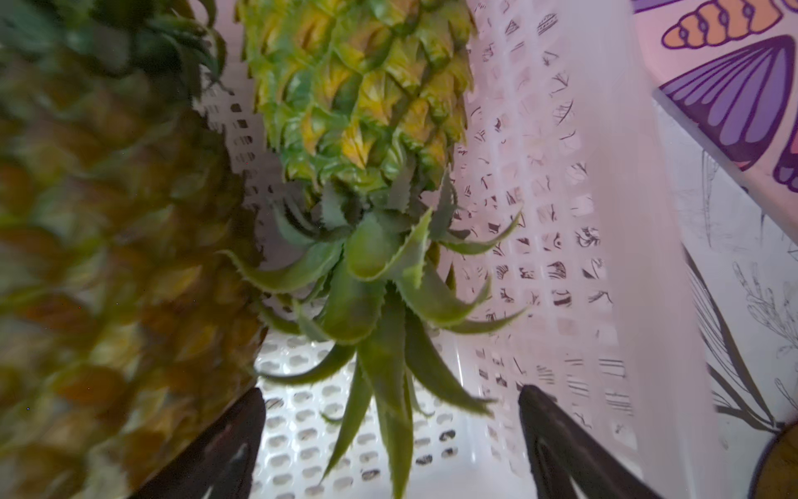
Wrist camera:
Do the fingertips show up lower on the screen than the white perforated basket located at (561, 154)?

Yes.

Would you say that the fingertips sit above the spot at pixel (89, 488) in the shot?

Yes.

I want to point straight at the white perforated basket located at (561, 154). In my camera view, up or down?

Up.

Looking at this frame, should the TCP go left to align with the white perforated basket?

No.

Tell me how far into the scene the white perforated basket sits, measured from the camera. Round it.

Approx. 4 inches.

